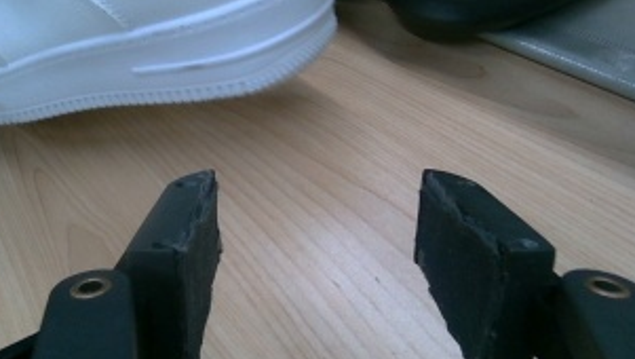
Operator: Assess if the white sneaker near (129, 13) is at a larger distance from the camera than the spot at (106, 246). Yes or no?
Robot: no
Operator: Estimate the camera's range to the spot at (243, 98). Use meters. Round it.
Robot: Depth: 0.28 meters.
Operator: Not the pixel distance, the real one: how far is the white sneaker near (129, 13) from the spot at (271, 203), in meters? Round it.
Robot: Roughly 0.11 meters.
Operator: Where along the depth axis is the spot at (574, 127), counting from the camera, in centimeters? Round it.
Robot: About 23 centimeters from the camera.
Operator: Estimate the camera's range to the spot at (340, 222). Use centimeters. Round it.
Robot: Roughly 22 centimeters from the viewpoint.
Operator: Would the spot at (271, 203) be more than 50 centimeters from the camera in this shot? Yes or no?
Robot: no
